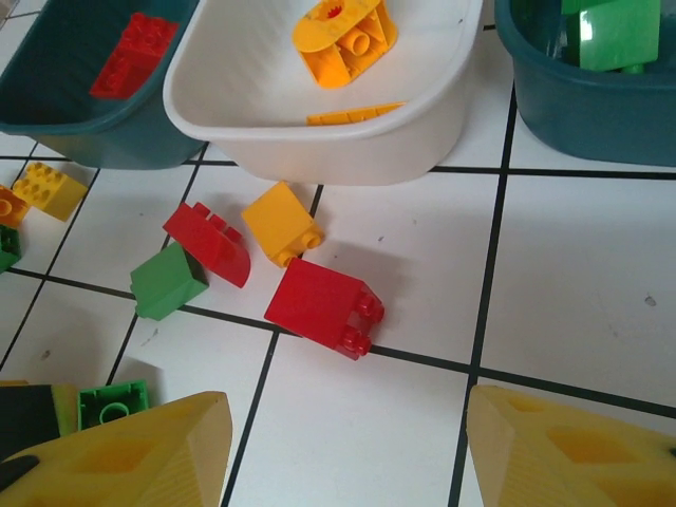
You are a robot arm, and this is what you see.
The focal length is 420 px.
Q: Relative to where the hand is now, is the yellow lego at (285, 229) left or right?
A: left
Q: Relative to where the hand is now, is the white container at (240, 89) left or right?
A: left
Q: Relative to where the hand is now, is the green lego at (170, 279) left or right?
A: left
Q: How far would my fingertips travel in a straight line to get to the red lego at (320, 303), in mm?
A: 90mm
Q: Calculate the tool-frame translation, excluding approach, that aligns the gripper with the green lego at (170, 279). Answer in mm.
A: left: 98mm, down: 45mm
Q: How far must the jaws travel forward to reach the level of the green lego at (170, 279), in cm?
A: 13.9cm
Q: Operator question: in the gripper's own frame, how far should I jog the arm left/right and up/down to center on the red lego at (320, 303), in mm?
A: left: 10mm, down: 26mm
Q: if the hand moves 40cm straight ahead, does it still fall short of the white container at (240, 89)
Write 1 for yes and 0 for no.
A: 0
